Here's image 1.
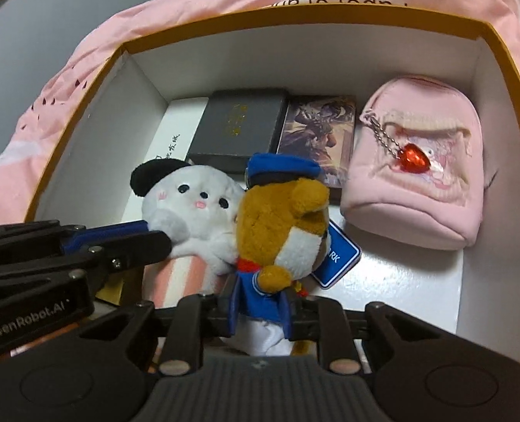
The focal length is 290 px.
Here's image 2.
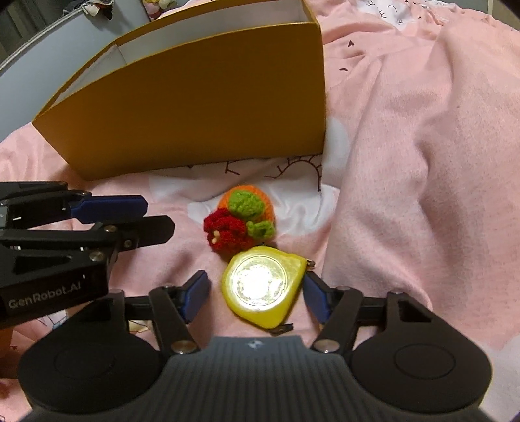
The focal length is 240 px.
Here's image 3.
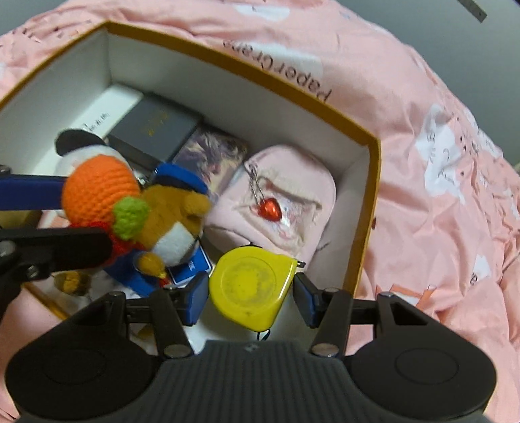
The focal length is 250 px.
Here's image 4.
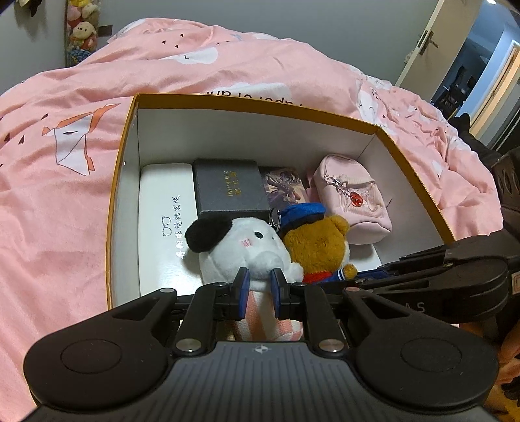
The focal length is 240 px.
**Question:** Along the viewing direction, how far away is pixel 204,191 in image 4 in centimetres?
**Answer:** 23.6 cm

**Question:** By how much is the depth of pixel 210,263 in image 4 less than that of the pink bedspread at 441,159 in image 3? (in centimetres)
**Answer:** 21.1 cm

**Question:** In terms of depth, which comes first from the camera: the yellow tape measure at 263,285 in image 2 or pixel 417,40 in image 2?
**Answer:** the yellow tape measure at 263,285 in image 2

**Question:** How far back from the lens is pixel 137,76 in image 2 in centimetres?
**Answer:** 13.8 cm

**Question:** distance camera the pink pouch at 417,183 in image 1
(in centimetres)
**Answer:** 15.1 cm

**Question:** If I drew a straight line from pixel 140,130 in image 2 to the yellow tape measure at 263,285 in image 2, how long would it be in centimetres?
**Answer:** 16.7 cm

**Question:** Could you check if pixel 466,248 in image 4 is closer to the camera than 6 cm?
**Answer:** no

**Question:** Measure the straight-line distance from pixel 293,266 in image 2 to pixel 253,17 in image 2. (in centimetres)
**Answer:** 32.6 cm

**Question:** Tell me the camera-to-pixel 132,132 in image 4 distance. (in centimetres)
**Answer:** 16.5 cm

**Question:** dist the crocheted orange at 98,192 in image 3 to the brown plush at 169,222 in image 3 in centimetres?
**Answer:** 6.7 cm

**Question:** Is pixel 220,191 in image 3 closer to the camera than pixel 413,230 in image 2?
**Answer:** no

